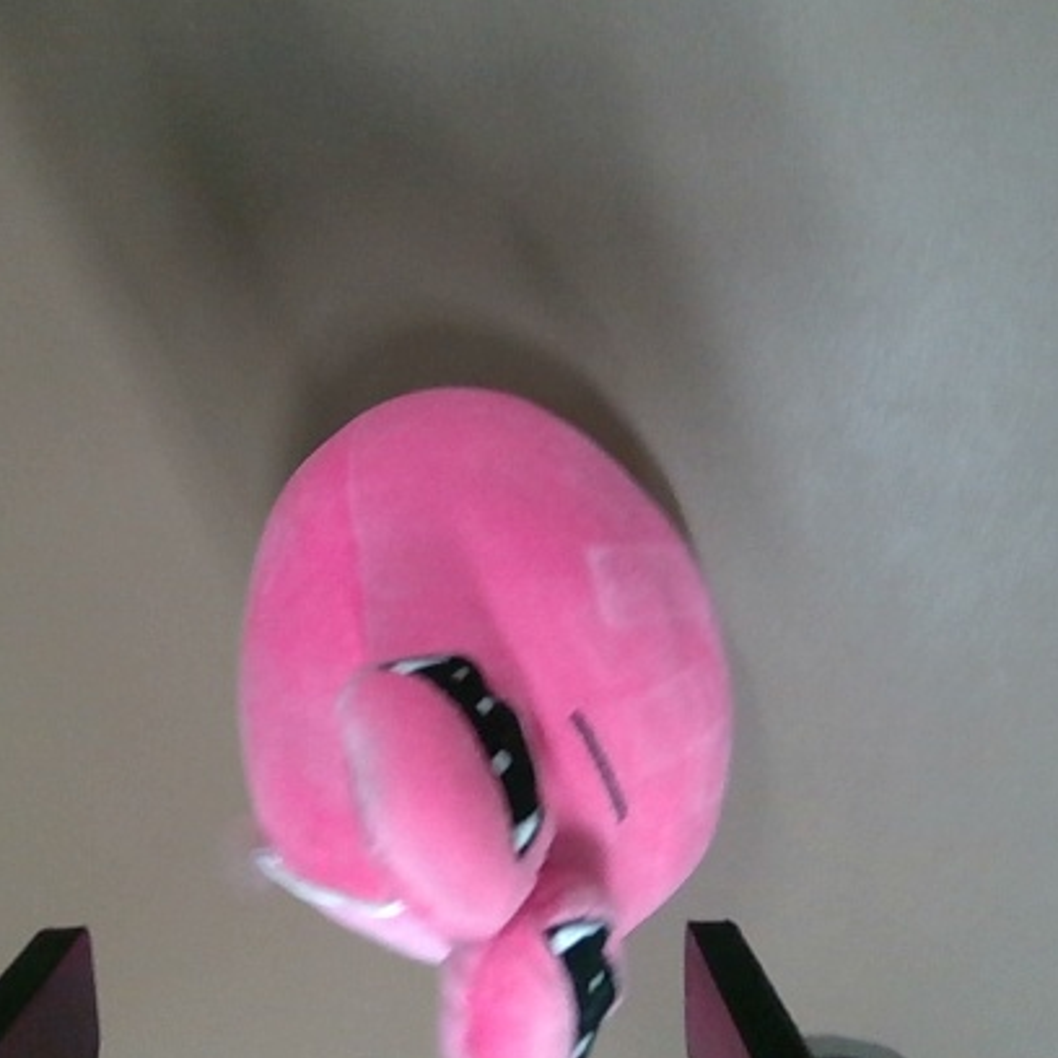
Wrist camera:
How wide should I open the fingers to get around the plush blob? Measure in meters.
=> ~0.150 metres
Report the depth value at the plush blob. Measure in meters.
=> ~0.229 metres
